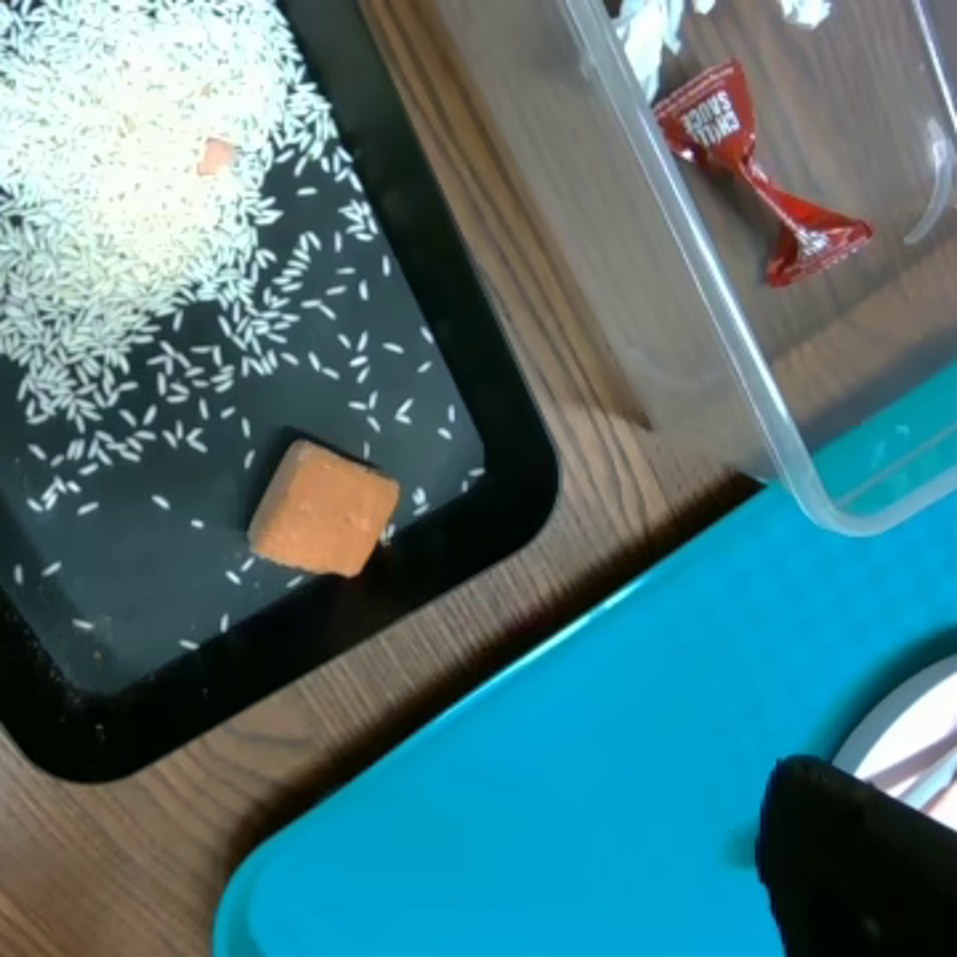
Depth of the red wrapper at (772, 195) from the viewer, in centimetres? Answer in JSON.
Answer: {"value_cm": 29.2}
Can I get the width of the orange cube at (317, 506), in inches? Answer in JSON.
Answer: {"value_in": 1.6}
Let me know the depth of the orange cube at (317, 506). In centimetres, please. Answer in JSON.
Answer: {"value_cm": 27.3}
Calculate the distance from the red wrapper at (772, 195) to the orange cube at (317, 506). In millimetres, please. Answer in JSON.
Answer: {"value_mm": 187}
